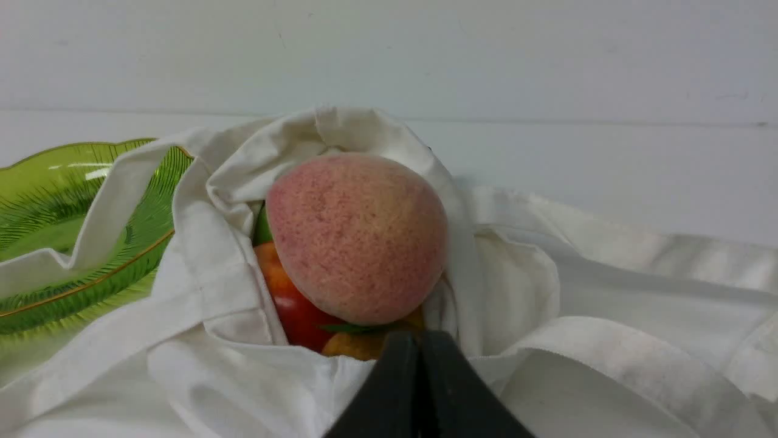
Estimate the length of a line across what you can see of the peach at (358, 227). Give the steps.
Physical size ≈ 7.8 cm
Edges: (339, 154), (385, 323)
Size in the image = √((385 − 339)² + (323 − 154)²) = 175 px
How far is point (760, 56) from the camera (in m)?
0.50
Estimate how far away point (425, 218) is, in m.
0.23
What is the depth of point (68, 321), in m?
0.37
